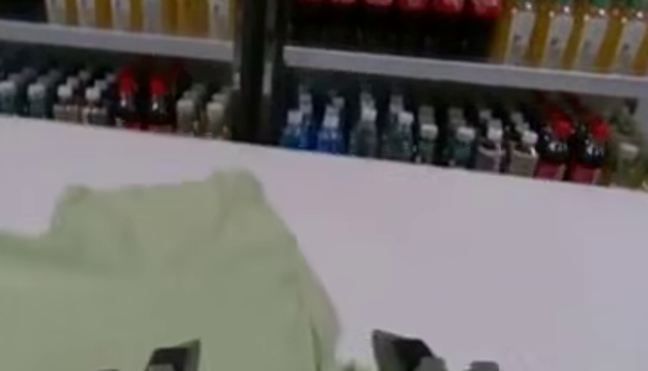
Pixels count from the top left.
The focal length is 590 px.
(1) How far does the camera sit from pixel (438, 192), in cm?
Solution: I'd say 55.6 cm.
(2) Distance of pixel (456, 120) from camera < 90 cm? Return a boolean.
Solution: false
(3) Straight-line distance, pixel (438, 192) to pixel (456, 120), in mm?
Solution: They're about 879 mm apart.
